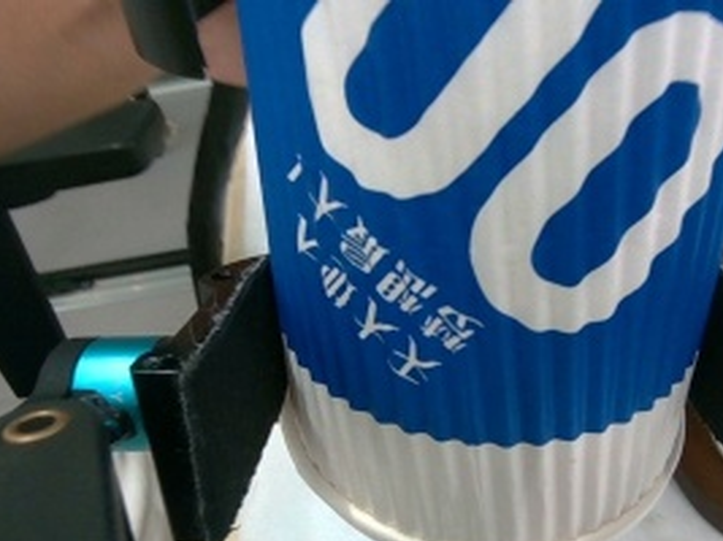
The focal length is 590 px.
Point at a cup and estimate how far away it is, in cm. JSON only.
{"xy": [505, 142], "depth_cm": 6.5}
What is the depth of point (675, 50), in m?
0.06
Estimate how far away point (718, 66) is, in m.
0.06
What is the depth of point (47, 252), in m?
1.61
